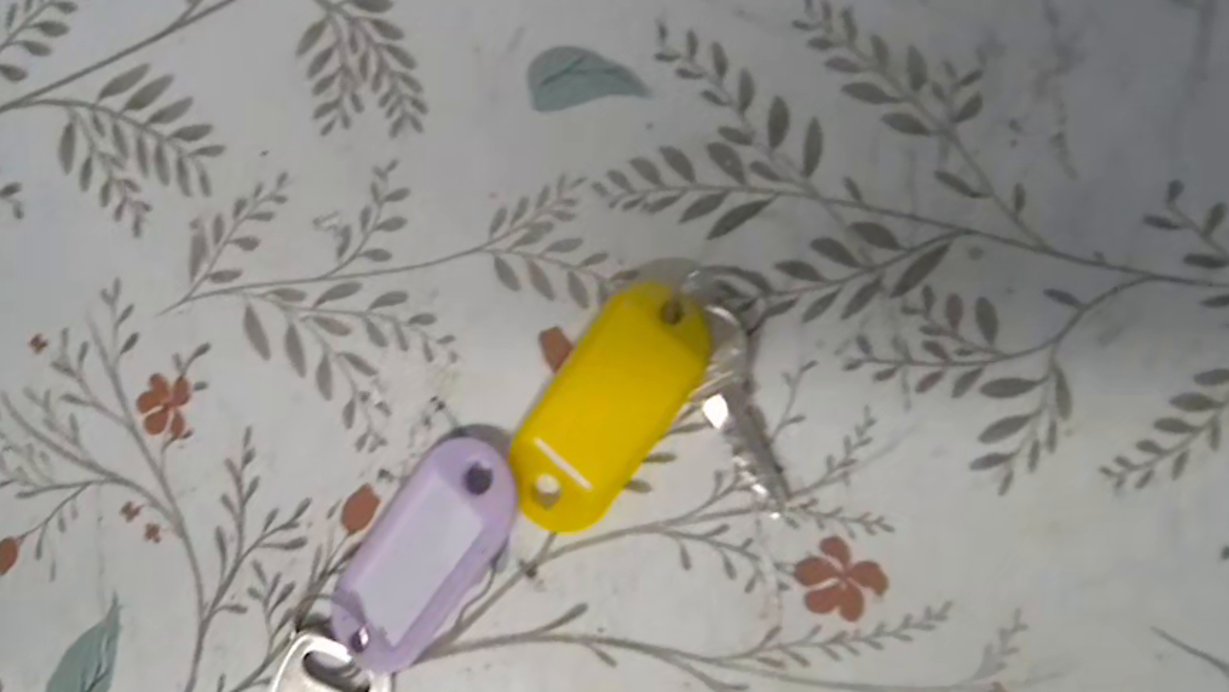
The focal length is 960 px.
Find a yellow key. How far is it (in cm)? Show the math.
Position in the image: (615, 397)
Endpoints: (530, 520), (684, 298)
Apparent span = √((684 - 530)² + (520 - 298)²) = 270 px
Actual span ≈ 4.9 cm
Distance from the camera = focal length · actual span / apparent span = 960 · 4.9 / 270 = 17.4 cm
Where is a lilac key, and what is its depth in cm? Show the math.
Position in the image: (425, 558)
Endpoints: (355, 652), (501, 452)
Apparent span = √((501 - 355)² + (652 - 452)²) = 248 px
Actual span ≈ 4.8 cm
Distance from the camera = focal length · actual span / apparent span = 960 · 4.8 / 248 = 18.6 cm
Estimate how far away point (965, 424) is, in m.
0.168
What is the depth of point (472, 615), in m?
0.190
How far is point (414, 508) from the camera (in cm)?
18.8
